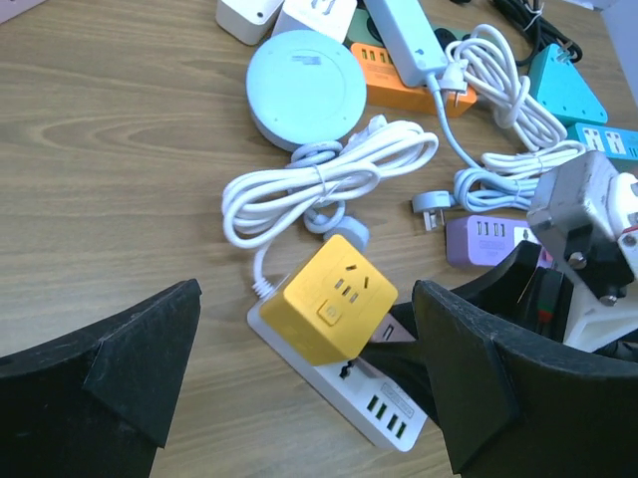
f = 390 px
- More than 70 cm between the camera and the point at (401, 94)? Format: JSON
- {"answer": false}
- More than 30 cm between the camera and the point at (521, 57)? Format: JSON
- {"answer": true}
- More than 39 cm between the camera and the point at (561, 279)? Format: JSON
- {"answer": false}
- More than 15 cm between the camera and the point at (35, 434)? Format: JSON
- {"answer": false}
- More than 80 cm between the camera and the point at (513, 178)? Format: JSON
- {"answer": false}
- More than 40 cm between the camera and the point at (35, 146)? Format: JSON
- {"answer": false}
